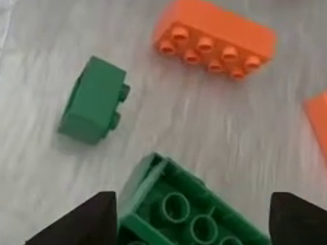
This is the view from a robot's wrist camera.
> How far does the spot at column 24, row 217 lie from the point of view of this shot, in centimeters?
About 20.2 cm.
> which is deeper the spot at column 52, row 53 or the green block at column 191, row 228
The spot at column 52, row 53.
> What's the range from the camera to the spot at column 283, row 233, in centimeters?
About 9.3 cm.
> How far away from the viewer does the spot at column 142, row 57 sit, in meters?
About 0.254 m.
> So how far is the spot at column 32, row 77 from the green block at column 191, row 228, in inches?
About 4.4 in.
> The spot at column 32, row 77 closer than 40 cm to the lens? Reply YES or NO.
YES.
